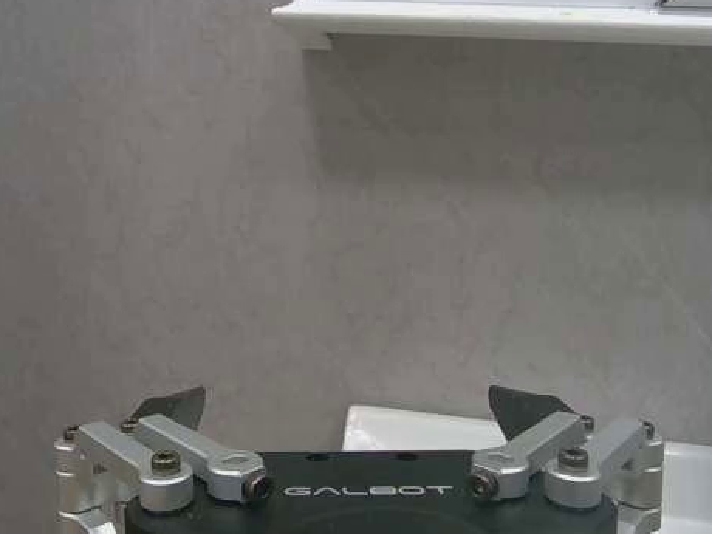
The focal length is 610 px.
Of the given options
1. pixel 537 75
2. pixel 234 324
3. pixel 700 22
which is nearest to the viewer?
pixel 700 22

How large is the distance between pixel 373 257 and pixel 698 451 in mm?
365

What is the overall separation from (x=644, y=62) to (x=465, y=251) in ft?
0.768

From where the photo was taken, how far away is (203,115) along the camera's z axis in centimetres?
61.3

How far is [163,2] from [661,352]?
60.1cm

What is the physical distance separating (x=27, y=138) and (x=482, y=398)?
0.557m

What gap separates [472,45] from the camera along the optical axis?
22.71 inches

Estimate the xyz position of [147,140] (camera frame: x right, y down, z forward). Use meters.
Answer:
(-0.218, -0.133, 0.623)

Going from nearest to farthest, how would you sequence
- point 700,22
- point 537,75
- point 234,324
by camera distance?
1. point 700,22
2. point 537,75
3. point 234,324

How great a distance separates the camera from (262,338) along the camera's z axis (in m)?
0.652

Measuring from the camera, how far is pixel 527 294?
2.012ft

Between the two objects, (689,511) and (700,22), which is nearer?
(700,22)

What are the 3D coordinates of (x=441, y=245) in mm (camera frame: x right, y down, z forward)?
(85, -22, 613)

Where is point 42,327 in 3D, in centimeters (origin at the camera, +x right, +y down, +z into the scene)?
(-35.8, 6.9, 67.3)

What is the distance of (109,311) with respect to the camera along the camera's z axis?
0.664m

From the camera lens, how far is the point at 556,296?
0.610 m

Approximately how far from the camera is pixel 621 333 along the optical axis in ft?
2.002

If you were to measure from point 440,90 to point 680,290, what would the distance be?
29.7 cm

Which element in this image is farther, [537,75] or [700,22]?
[537,75]

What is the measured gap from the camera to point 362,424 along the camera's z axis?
0.621 metres

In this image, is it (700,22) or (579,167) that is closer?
(700,22)

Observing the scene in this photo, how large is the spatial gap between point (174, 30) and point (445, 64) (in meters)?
0.272

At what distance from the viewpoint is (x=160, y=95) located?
2.011 feet
